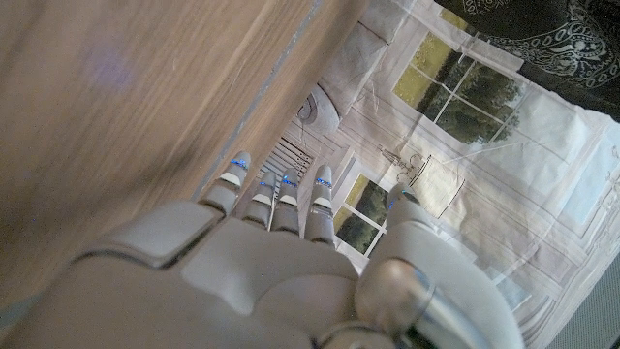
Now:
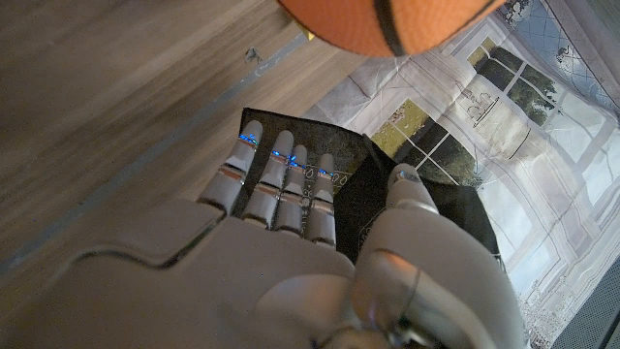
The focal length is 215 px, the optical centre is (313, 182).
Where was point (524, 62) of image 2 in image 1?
out of view
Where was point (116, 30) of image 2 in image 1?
out of view
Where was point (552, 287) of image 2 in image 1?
out of view
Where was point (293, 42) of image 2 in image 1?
out of view
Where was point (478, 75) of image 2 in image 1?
out of view
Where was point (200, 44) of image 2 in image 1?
out of view
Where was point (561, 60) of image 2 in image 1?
out of view
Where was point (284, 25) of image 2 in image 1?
out of view
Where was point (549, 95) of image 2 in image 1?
out of view
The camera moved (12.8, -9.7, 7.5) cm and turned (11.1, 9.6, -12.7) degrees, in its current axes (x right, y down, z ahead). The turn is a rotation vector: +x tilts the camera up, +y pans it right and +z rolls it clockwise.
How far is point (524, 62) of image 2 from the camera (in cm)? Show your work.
Match in image 1: out of view, so can't triangulate
Depth by eye ≈ 60.9 cm
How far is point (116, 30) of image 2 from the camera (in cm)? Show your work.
Match in image 1: out of view, so can't triangulate
Depth by eye ≈ 10.5 cm
